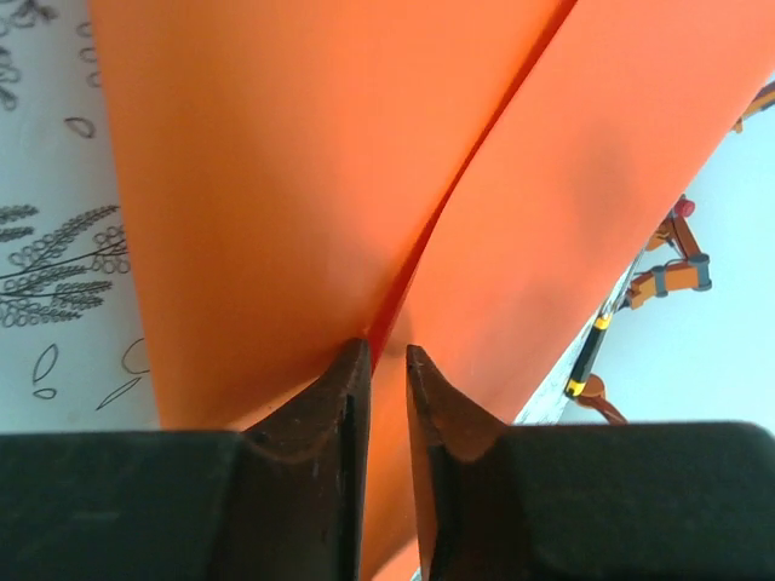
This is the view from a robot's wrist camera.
sideways move needed to align with the paper at [74, 360]?
6.0 centimeters to the left
